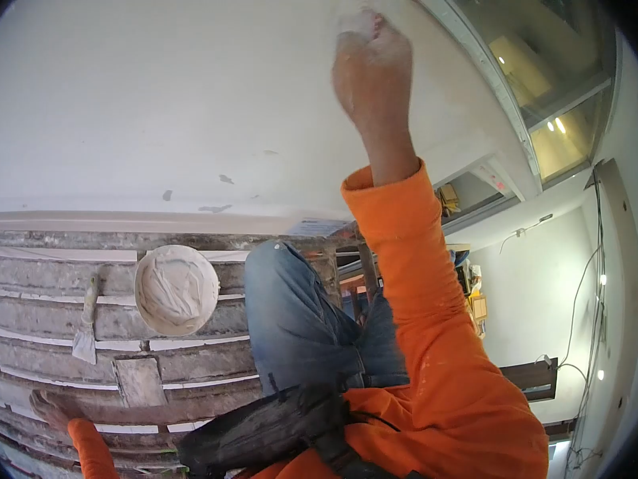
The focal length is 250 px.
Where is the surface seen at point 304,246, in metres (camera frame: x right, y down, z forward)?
(-0.041, 0.020, 0.682)

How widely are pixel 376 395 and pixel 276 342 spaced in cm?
20.3

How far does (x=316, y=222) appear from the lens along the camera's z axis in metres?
0.89

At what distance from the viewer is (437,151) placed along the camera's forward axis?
60.8 centimetres

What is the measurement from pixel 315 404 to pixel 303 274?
0.24m

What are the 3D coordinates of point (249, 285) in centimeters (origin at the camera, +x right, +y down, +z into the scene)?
(-13.4, 9.0, 45.5)

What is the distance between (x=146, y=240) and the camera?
437 millimetres

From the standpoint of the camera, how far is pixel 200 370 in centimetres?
41.3

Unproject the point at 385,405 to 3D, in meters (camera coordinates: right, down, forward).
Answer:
(0.119, 0.286, 0.342)

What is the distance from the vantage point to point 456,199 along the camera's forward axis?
3.56 m

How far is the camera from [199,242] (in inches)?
19.95

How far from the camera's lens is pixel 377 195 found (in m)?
0.20

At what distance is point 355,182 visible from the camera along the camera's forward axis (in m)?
0.25

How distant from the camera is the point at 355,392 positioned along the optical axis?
364mm
